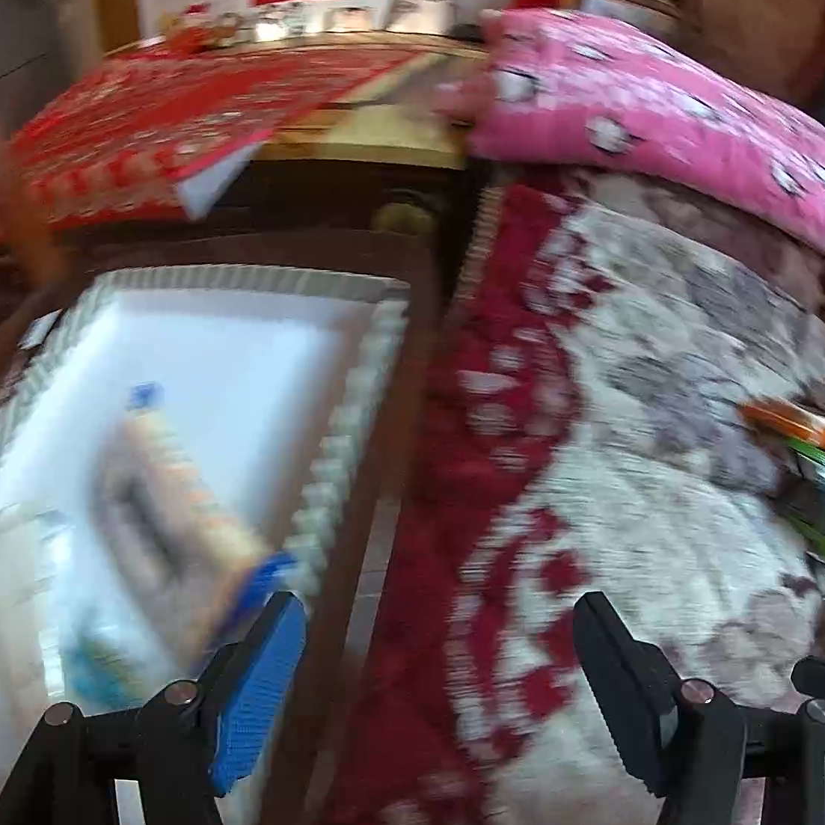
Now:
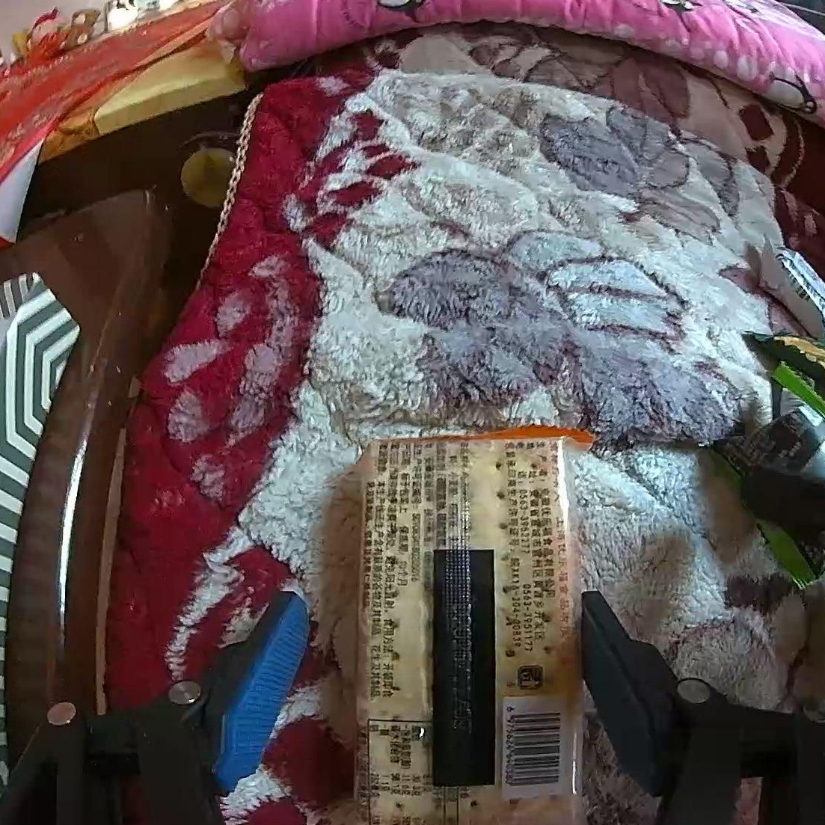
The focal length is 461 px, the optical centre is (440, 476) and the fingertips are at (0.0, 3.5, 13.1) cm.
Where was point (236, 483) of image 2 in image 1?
[528, 466]
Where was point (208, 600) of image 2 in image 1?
[504, 534]
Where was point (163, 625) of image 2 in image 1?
[460, 548]
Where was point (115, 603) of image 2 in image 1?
[401, 532]
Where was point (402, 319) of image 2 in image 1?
[623, 394]
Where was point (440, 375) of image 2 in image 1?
[658, 432]
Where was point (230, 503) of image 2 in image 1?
[523, 478]
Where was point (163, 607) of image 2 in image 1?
[460, 536]
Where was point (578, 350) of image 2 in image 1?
[719, 433]
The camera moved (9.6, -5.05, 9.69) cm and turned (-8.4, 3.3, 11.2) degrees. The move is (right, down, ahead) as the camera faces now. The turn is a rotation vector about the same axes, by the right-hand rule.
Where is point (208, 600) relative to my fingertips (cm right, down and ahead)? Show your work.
Same point in image 1: (504, 534)
Lens distortion: too large to triangulate
Estimated depth ≈ 13.1 cm
Right of the camera ≈ -7.5 cm
Down from the camera ≈ 4.0 cm
Offset = (right, down, depth) - fingertips = (-7.5, 4.0, 13.1) - (0.0, 3.5, 13.1) = (-7.5, 0.5, 0.0) cm
Between the fingers? no
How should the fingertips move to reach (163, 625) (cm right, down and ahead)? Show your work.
Same point in image 1: (460, 548)
Lens distortion: too large to triangulate
Estimated depth ≈ 13.0 cm
Right of the camera ≈ -9.4 cm
Down from the camera ≈ 5.1 cm
Offset = (right, down, depth) - fingertips = (-9.4, 5.1, 13.0) - (0.0, 3.5, 13.1) = (-9.4, 1.6, -0.1) cm
Between the fingers? no
